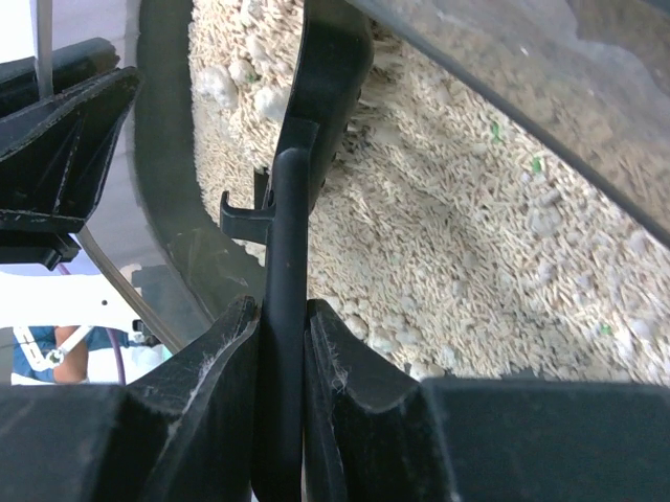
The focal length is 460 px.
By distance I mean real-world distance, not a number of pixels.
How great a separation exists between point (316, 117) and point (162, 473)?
0.453 ft

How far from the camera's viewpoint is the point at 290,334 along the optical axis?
11.7 cm

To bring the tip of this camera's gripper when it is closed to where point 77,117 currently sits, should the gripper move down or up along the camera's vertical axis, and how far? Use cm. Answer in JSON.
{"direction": "up", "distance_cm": 7.9}

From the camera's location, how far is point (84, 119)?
0.657 feet

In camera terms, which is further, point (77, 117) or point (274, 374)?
point (77, 117)

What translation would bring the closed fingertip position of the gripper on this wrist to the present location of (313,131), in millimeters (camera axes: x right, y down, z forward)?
(10, -61, 14)

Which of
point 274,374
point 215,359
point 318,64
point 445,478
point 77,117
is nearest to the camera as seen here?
point 445,478

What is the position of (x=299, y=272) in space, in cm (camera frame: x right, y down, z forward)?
(-1.1, 0.6, 13.3)

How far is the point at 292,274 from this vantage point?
13.1cm

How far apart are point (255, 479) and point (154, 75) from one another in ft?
0.742

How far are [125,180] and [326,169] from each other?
168 millimetres

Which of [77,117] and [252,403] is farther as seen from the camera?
[77,117]

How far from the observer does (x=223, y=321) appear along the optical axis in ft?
0.371

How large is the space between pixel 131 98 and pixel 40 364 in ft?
4.429

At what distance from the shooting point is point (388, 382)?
0.079 metres

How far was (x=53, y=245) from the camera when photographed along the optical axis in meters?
0.208

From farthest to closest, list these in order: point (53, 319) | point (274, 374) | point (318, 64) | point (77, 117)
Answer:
point (53, 319), point (77, 117), point (318, 64), point (274, 374)

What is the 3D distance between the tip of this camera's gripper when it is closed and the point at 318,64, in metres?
0.082

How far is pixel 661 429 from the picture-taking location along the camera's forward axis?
0.112 ft

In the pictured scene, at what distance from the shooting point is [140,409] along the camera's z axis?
36mm

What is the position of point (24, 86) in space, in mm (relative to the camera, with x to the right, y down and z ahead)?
(-138, -74, 188)

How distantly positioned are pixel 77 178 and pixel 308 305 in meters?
0.157

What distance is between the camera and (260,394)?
10.7 centimetres

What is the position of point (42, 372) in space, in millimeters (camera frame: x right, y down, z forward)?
(-879, 368, 1277)

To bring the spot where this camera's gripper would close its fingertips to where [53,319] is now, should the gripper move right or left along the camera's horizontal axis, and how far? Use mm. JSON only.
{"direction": "left", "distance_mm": 260}

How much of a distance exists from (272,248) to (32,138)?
0.406 feet

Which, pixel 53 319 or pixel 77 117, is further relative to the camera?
pixel 53 319
